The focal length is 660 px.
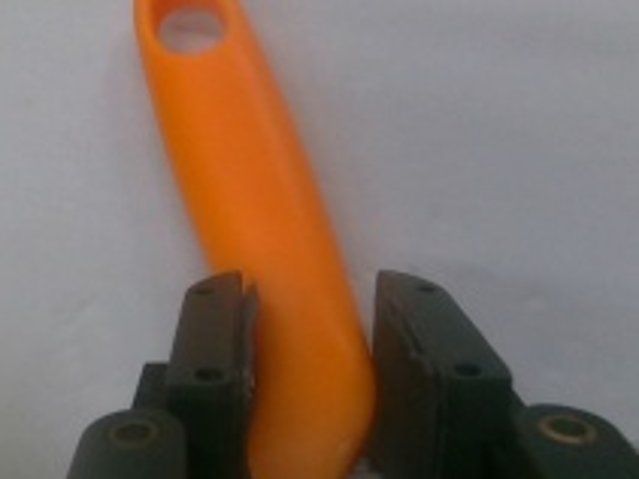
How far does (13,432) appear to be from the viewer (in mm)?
112

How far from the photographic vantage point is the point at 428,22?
15.2 centimetres

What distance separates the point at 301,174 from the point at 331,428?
0.04 meters

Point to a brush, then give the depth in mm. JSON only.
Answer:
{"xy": [268, 210], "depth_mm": 98}

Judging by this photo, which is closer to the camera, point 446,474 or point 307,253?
point 446,474

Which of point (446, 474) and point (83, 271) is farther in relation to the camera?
point (83, 271)

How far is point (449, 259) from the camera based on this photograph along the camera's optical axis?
0.414 feet

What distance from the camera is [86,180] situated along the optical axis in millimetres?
135

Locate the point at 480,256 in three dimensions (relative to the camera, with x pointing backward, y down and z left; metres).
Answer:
(-0.127, 0.003, -0.029)

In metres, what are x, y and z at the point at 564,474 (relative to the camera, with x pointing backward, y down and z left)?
(-0.063, 0.022, -0.023)

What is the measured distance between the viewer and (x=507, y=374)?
7.2 cm

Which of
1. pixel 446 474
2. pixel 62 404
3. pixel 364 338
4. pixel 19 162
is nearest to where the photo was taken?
pixel 446 474

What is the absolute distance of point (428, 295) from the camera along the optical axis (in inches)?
3.54

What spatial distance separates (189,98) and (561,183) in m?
0.07

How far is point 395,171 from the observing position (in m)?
0.14

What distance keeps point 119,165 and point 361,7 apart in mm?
65

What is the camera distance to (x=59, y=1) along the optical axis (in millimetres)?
158

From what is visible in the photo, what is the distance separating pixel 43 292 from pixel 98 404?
26 millimetres
